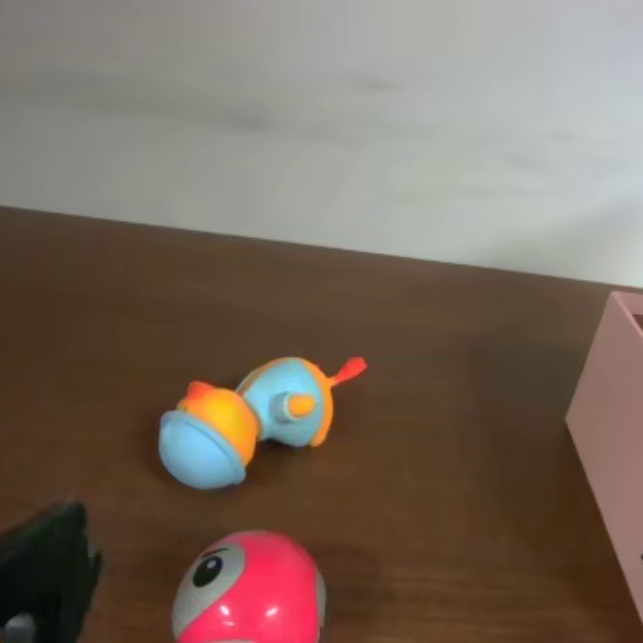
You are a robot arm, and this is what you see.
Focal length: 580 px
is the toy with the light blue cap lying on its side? yes, it is
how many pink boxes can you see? just one
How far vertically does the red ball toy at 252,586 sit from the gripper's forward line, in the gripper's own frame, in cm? 10.9 centimetres down
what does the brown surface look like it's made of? looks like wood
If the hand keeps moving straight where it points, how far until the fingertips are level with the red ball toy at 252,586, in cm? 7.8 centimetres
